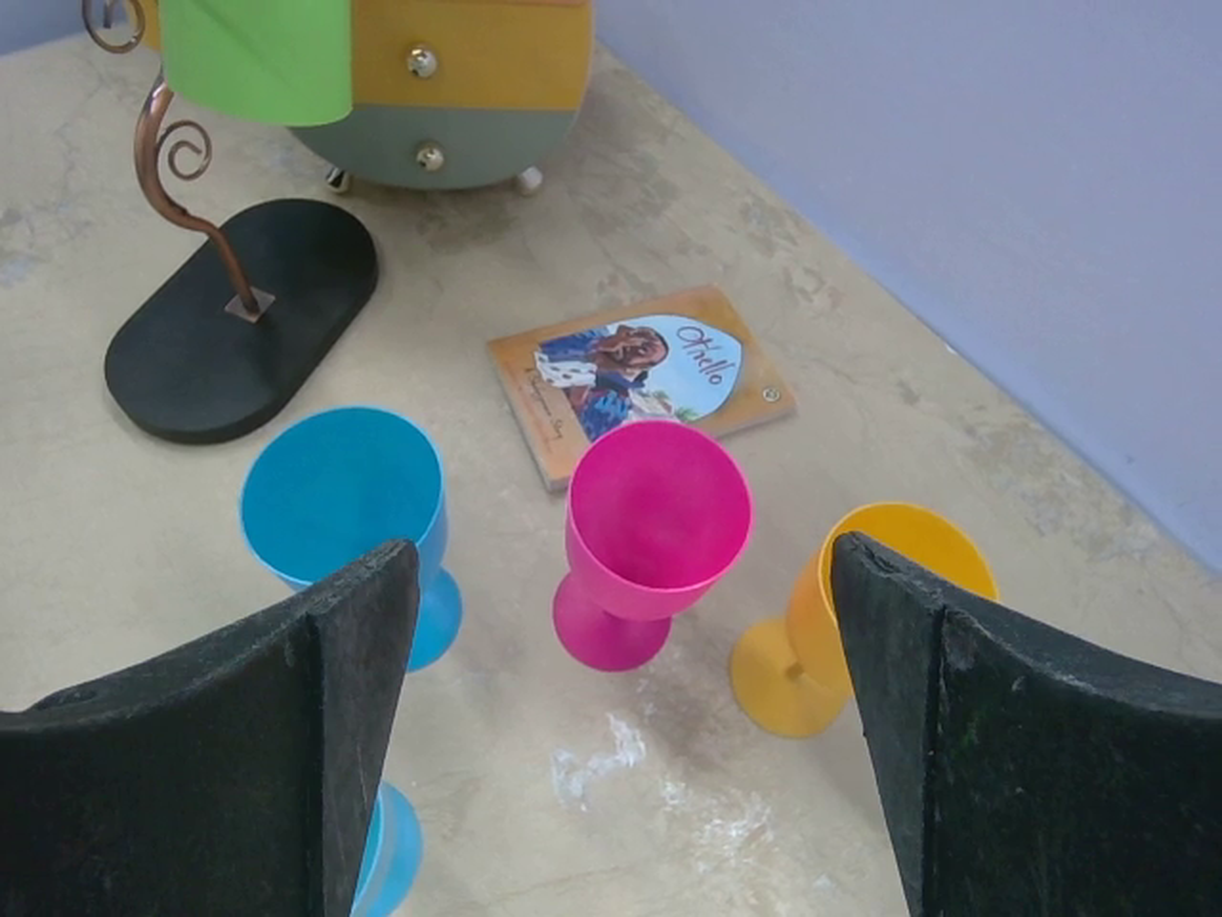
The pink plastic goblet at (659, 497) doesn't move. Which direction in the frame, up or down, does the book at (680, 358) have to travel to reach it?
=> down
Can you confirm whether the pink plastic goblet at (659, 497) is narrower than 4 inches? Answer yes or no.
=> yes
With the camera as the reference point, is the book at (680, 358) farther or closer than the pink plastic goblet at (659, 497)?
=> farther
